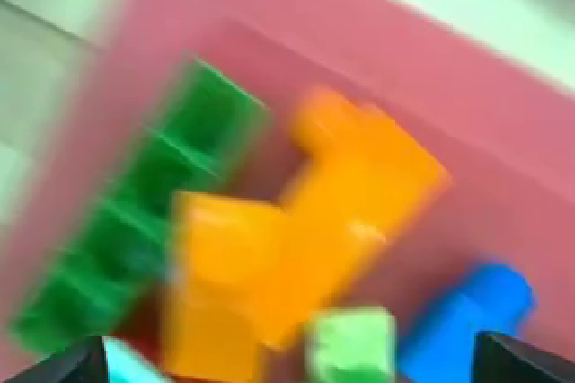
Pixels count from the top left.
**Question:** Which direction, left or right, in the camera's frame, would you tell someone to slide the gripper so it sits level with the blue block seen at column 489, row 306 side to side?
**Answer:** Right.

**Question:** After rotating the image a quarter turn to the right, would the blue block seen at column 489, row 306 sit below or above the green block seen at column 189, row 148?
**Answer:** Below.

